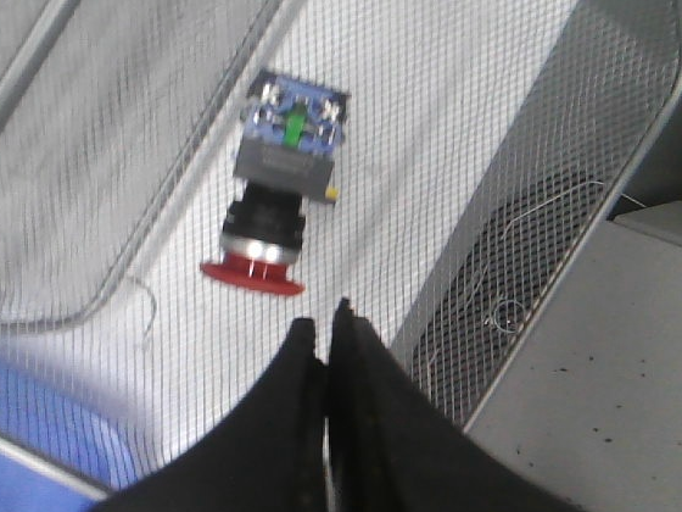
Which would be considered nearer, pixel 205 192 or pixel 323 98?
pixel 323 98

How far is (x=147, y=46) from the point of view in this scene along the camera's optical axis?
29.4cm

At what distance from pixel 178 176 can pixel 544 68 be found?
200mm

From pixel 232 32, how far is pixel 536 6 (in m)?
0.160

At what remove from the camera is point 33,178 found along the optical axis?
295mm

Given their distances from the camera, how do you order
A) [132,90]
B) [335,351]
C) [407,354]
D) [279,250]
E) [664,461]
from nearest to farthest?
[335,351] < [279,250] < [132,90] < [407,354] < [664,461]

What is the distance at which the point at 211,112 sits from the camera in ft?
0.998

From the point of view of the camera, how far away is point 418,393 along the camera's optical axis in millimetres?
86

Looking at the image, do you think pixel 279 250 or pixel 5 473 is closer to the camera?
pixel 279 250

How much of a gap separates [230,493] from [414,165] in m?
0.271

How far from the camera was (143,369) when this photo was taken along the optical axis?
1.009 ft

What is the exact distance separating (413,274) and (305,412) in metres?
0.242

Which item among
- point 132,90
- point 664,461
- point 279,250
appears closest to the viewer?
point 279,250

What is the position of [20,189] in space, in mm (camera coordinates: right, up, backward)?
(-159, 33, -296)

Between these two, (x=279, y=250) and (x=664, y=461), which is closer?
(x=279, y=250)

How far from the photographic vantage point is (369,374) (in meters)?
0.089

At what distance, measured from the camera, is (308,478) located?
63 millimetres

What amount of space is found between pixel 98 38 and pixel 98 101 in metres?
0.031

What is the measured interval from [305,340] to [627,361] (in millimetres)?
711

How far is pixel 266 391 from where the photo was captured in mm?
84

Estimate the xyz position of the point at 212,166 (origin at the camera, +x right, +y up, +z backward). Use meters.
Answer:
(-0.066, 0.046, -0.306)

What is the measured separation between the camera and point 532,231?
11.89 inches

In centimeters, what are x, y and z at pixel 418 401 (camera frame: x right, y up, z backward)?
(1.1, -2.0, -8.3)
